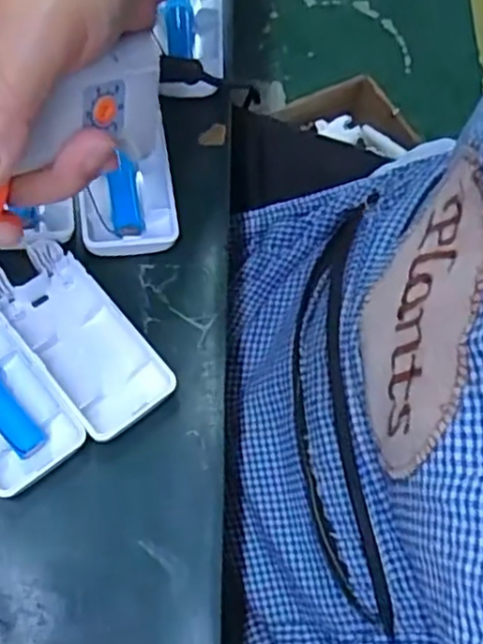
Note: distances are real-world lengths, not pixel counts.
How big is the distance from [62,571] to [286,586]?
6.22 inches

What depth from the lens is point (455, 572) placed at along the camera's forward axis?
0.23m

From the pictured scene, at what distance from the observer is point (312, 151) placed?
21.97 inches

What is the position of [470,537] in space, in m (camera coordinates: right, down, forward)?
(0.071, 0.070, 0.225)

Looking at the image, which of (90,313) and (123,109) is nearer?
(123,109)

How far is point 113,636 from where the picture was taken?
25.2 cm

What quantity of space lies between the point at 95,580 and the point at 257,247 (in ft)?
0.91

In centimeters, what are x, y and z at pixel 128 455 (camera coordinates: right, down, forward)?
(-4.9, 5.7, 27.6)

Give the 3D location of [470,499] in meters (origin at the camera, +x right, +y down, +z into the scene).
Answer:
(0.072, 0.058, 0.228)

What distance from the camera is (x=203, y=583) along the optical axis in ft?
0.87

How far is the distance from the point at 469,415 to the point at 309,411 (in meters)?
0.14

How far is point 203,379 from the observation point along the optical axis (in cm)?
29.9

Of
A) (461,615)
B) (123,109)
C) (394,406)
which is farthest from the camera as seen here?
(394,406)

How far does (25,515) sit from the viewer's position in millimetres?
261

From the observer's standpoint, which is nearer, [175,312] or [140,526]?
[140,526]

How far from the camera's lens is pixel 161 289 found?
31.6 cm

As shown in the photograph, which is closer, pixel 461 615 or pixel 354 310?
pixel 461 615

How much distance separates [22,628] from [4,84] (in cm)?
19.8

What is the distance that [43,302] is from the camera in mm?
301

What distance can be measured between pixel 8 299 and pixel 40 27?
132 mm

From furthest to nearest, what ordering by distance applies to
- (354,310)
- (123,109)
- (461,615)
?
(354,310), (123,109), (461,615)

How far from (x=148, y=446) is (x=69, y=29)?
0.16 m

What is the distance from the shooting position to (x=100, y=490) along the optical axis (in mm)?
269
